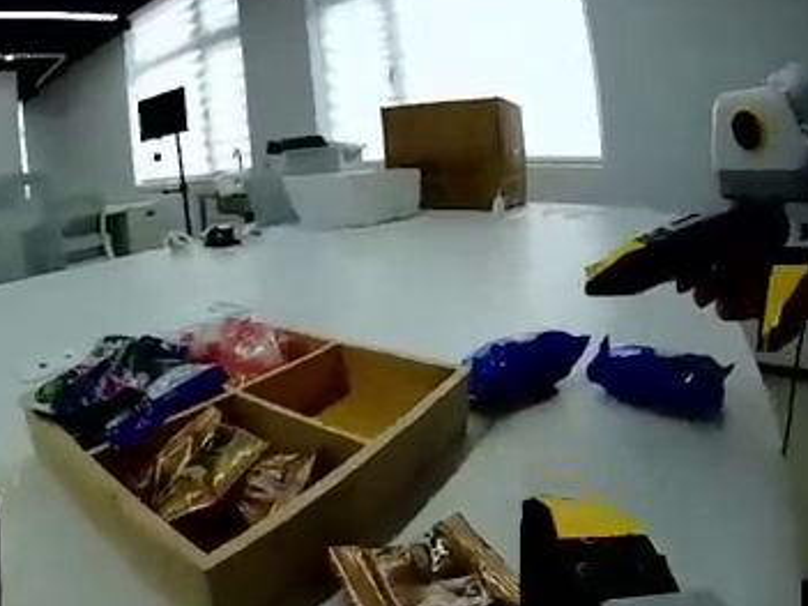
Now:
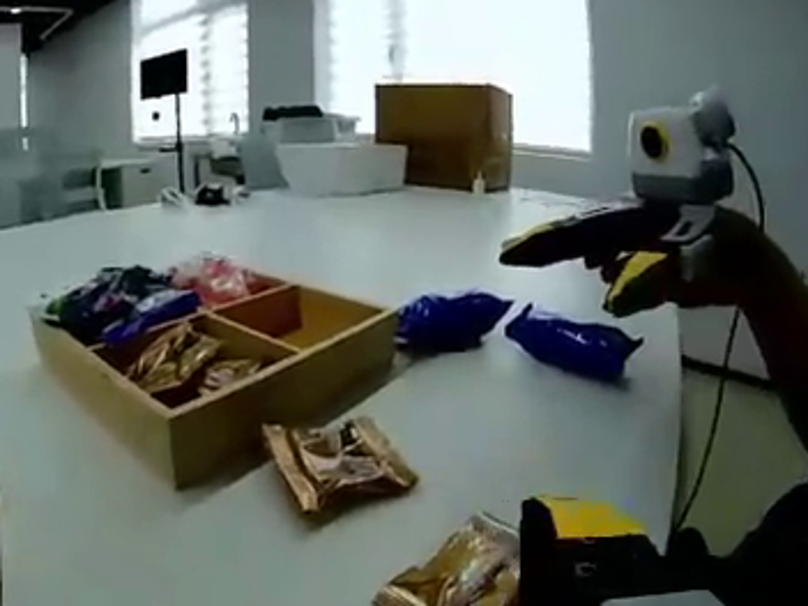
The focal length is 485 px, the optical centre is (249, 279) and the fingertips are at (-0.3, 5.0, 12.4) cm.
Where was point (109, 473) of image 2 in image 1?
out of view
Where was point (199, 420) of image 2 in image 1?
[244, 560]
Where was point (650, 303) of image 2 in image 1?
[796, 327]
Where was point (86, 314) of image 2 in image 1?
[85, 402]
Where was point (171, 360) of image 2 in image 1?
[198, 462]
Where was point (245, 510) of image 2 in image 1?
out of view
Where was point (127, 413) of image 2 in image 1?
[147, 545]
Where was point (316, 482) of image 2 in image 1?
out of view
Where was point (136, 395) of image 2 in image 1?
[160, 531]
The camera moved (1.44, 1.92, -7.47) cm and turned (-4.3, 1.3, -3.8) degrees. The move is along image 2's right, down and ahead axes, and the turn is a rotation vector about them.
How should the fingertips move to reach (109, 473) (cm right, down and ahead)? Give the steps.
Match in image 1: out of view, so can't triangulate
Depth ≈ 24.9 cm
Right of the camera ≈ -7.9 cm
Down from the camera ≈ 10.9 cm
Offset = (right, down, depth) - fingertips = (-7.9, 10.9, 24.9) - (-0.3, 5.0, 12.4) = (-7.6, 5.9, 12.5) cm
Between the fingers? no
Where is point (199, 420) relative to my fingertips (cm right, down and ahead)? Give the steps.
Match in image 1: (244, 560)
Lens distortion: too large to triangulate
Depth ≈ 23.6 cm
Right of the camera ≈ -2.5 cm
Down from the camera ≈ 7.1 cm
Offset = (right, down, depth) - fingertips = (-2.5, 7.1, 23.6) - (-0.3, 5.0, 12.4) = (-2.2, 2.1, 11.2) cm
Between the fingers? no
